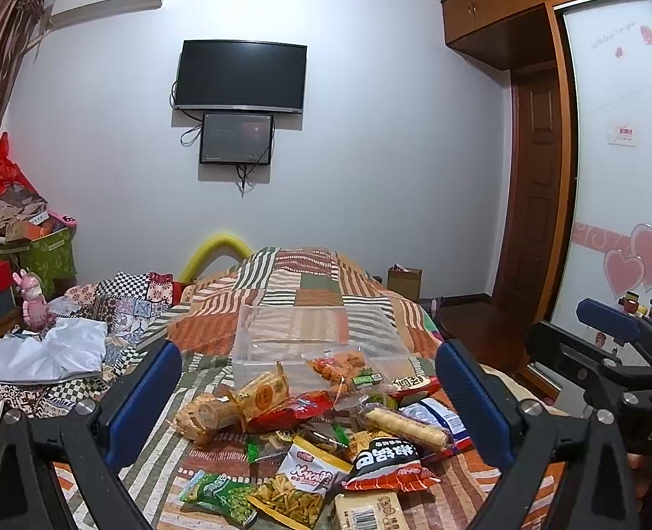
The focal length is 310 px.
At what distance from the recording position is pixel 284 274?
0.845m

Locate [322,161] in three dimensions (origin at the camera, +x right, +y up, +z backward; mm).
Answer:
(-17, 610, -1741)

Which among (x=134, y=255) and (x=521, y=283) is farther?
(x=521, y=283)

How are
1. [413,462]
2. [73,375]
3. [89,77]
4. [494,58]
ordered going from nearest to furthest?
1. [413,462]
2. [73,375]
3. [89,77]
4. [494,58]

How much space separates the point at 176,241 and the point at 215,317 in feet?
3.957

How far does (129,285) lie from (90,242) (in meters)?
0.838

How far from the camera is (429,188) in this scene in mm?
1993

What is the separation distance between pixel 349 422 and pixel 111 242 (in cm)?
179.9

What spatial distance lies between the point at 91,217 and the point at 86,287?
0.728 meters

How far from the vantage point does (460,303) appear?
2.375 meters

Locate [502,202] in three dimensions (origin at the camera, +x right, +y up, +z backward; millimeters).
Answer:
(1462, 496, -2194)

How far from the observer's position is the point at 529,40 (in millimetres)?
1247

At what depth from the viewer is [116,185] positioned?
4.686ft

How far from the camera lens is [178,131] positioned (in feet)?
4.786

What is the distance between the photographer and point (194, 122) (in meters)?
1.470

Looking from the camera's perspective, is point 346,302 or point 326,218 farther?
point 326,218

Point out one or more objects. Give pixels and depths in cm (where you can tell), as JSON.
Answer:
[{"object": "bed", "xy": [309, 282], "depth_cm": 82.2}, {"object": "clear bin", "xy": [309, 332]}]

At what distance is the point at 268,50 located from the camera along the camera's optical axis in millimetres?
1397
